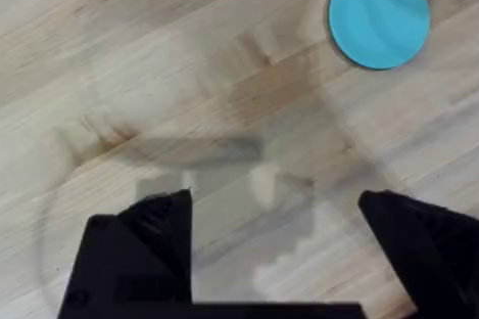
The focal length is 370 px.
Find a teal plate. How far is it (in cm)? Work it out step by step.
Location: (380, 19)
Endpoints: (330, 27), (429, 27)
Size in the image = 429 - 330 = 99 px
Physical size ≈ 11.3 cm
Depth = focal length · physical size / size in the image = 370 · 11.3 / 99 = 42.2 cm
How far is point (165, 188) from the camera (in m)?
0.40
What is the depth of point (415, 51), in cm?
41.2
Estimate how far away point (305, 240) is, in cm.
40.7
